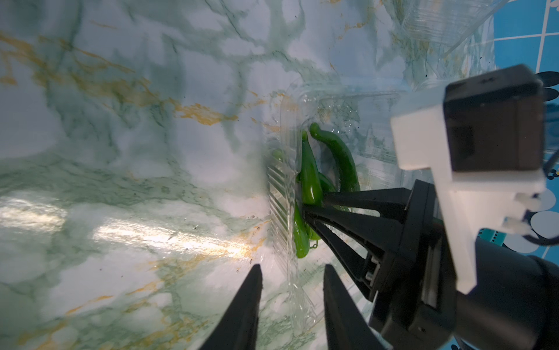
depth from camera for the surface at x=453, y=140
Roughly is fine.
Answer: The z-distance from the camera to the surface at x=453, y=140 is 76 mm.
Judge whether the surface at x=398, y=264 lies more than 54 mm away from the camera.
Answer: Yes.
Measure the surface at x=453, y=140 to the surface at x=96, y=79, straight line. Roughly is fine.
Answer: The Euclidean distance from the surface at x=453, y=140 to the surface at x=96, y=79 measures 164 mm.
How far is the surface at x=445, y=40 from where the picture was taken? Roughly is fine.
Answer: In this image, the depth of the surface at x=445, y=40 is roughly 300 mm.
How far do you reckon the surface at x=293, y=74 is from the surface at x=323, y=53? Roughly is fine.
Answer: The real-world distance between the surface at x=293, y=74 and the surface at x=323, y=53 is approximately 37 mm.
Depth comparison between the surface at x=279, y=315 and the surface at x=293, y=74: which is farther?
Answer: As for the surface at x=279, y=315 and the surface at x=293, y=74, the farther away is the surface at x=279, y=315.
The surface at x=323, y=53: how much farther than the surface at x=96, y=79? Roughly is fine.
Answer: The front-to-back separation from the surface at x=96, y=79 back to the surface at x=323, y=53 is 76 mm.
